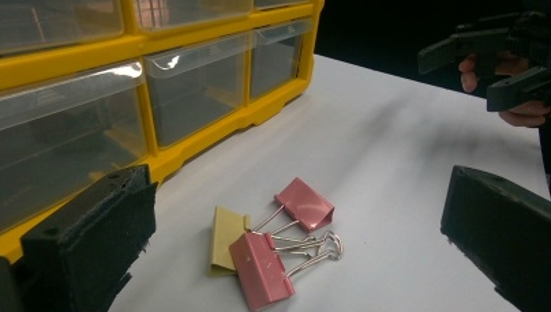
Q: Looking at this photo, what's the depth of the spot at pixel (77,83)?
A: 16.3 cm.
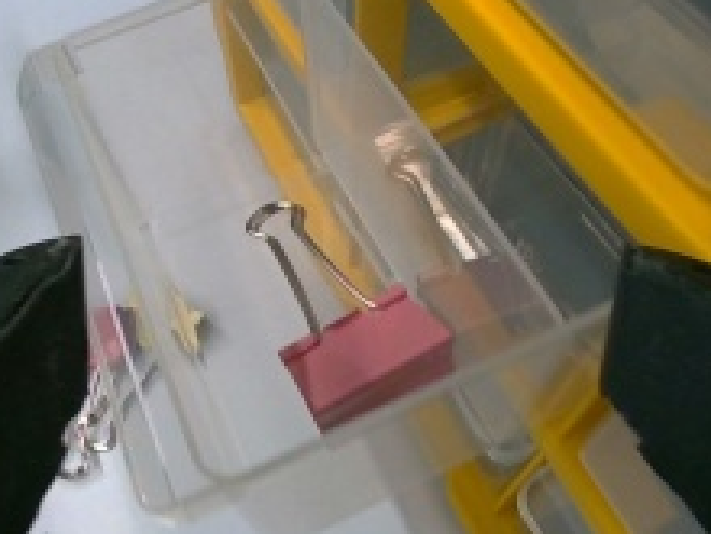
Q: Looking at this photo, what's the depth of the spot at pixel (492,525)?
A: 27.9 cm.
